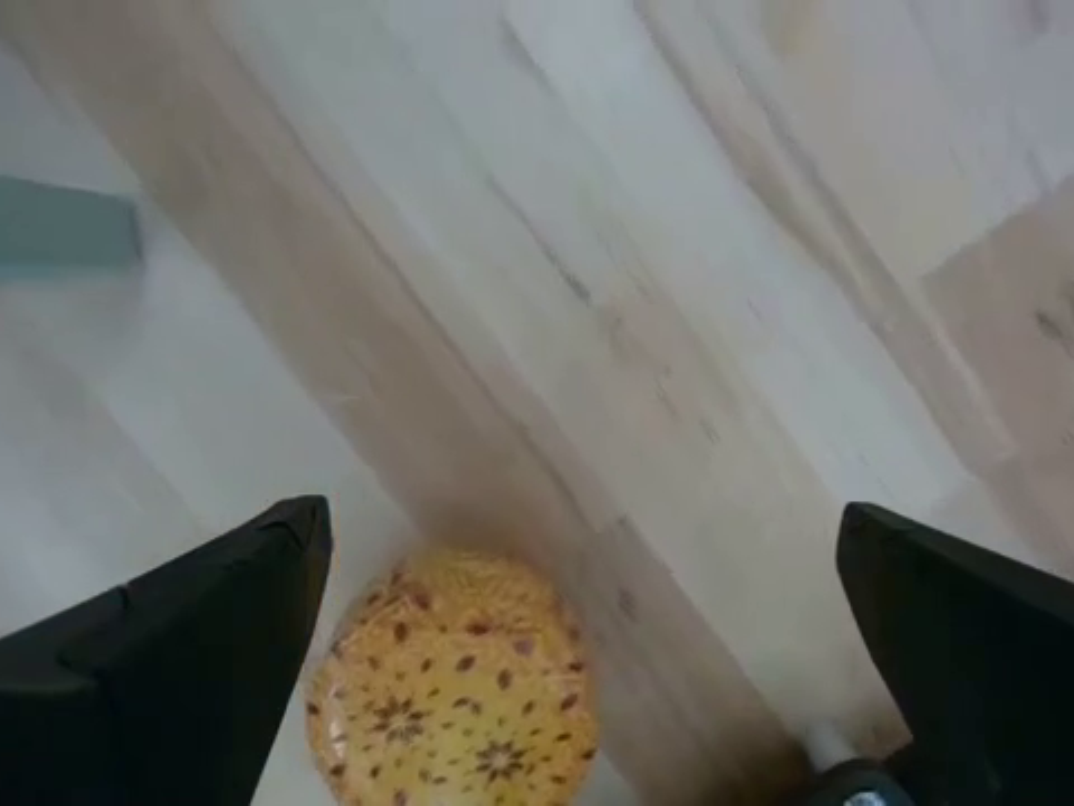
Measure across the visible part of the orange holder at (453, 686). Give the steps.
True size ≈ 5.8 cm
Opposite edges: (314, 677), (589, 677)
Apparent size = 589 - 314 = 275 px
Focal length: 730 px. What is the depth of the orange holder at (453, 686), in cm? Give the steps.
Distance from the camera = focal length * true size / apparent size = 730 * 5.8 / 275 = 15.4 cm
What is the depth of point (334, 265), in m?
0.173
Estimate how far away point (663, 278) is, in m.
0.174
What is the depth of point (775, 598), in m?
0.192
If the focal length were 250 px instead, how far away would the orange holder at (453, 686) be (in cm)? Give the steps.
Distance from the camera = focal length * true size / apparent size = 250 * 5.8 / 275 = 5.3 cm
